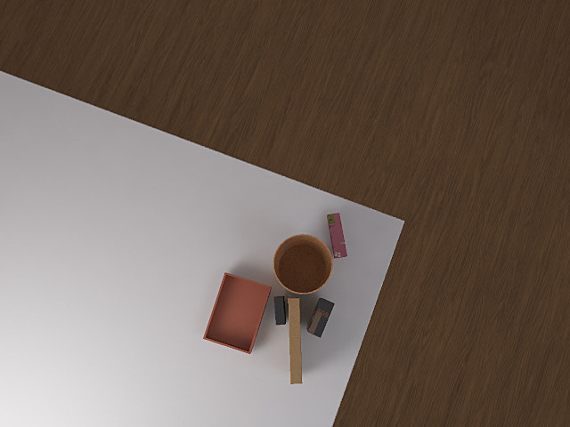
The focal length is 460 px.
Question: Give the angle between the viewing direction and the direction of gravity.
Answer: 10 deg

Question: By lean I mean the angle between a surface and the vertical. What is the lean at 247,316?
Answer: 90 deg

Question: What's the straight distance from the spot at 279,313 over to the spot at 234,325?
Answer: 4.8 inches

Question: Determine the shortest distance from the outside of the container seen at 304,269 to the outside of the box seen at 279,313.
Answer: 0.5 inches

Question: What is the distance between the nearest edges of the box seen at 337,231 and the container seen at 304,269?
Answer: 0.7 inches

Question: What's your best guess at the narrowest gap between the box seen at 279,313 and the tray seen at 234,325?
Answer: 0.5 inches

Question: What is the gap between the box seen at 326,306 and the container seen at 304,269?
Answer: 0.6 inches

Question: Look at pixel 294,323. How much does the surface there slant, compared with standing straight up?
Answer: 89 deg

